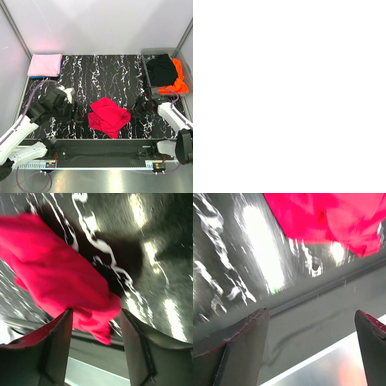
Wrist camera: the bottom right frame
Input: Is the shirt at column 340, row 199 at less than 17 centimeters from the camera? Answer yes or no.
Output: no
Input: Report the depth value at the surface at column 245, row 216.
Output: roughly 31 centimeters
Input: In this picture, how far from the camera is the surface at column 382, row 243?
Output: roughly 41 centimeters
Input: By what amount is the surface at column 360, row 252 deeper than the surface at column 201, row 210?
Output: roughly 9 centimeters
Input: Depth to the surface at column 325, row 246, please.
Output: roughly 37 centimeters
Input: I need to know which is nearer the camera, the surface at column 364, row 244 or the surface at column 371, row 297.
Output: the surface at column 364, row 244
Input: Length of the straight line joining the shirt at column 340, row 199 and the surface at column 325, row 246?
Output: roughly 8 centimeters
